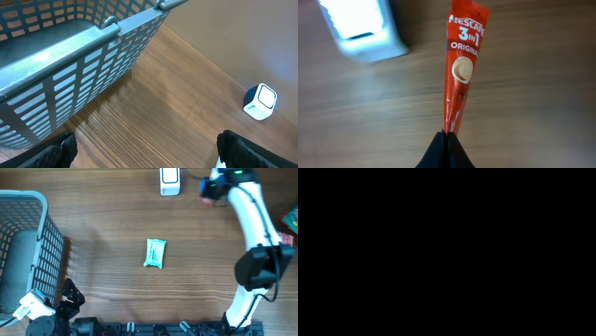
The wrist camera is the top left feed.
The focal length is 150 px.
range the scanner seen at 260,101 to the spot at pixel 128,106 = 510 millimetres.
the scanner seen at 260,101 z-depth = 577 millimetres.
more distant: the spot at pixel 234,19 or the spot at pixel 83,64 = The spot at pixel 234,19.
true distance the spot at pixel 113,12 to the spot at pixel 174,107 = 337 millimetres.
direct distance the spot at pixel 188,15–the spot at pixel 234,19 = 184 millimetres.
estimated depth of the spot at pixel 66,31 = 445 millimetres.
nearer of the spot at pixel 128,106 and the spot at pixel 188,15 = The spot at pixel 128,106.
